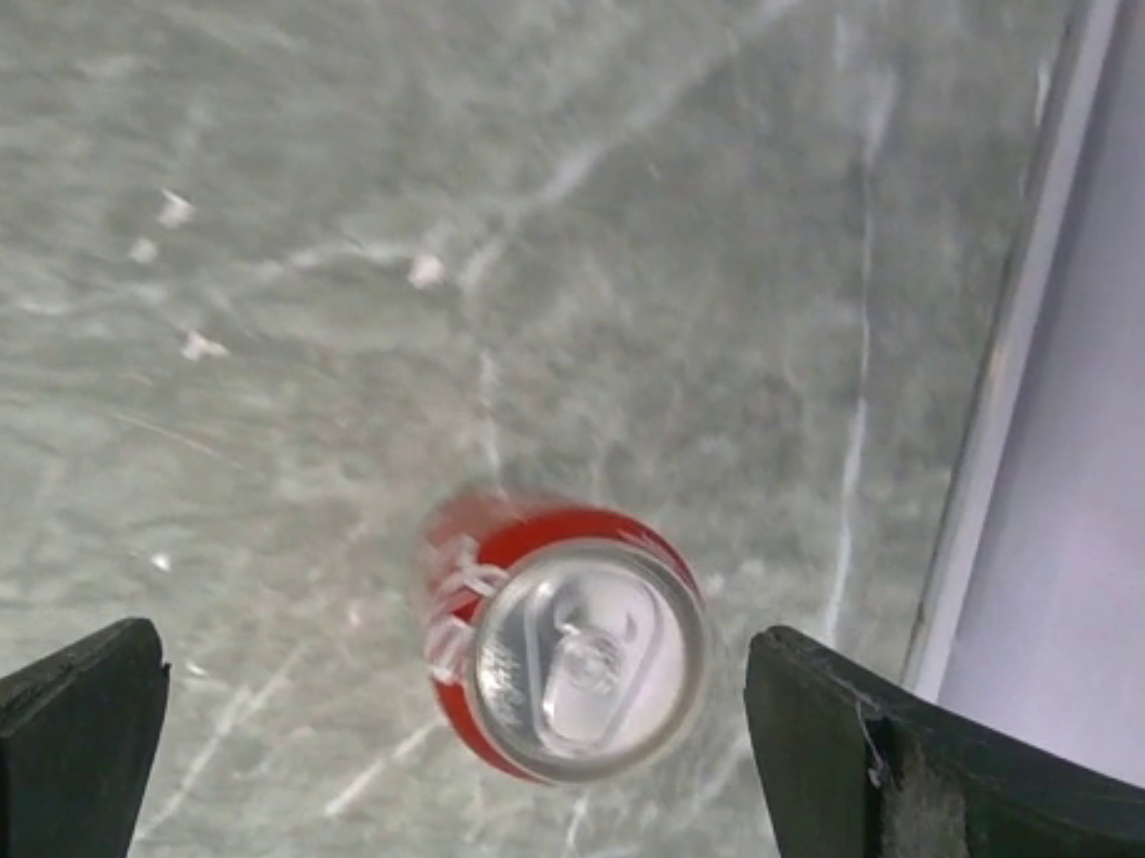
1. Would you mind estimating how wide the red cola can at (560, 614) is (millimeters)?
65 millimeters
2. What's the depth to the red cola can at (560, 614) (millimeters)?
209 millimeters
